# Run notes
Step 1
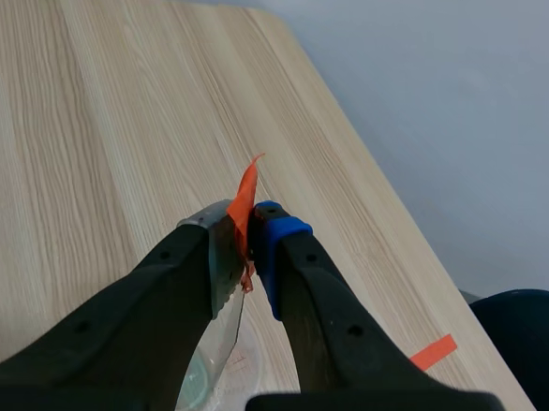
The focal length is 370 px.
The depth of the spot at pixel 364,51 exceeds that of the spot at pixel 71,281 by 41.3 centimeters.
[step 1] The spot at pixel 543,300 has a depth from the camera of 48.3 centimeters.
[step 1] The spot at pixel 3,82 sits 41.8 centimeters from the camera.
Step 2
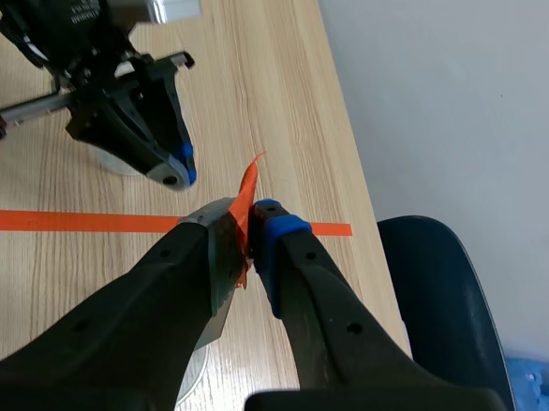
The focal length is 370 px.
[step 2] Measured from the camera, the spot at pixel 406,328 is 58.5 centimeters away.
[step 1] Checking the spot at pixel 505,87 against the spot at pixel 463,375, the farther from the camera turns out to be the spot at pixel 505,87.
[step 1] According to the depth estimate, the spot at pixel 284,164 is 52.0 centimeters from the camera.
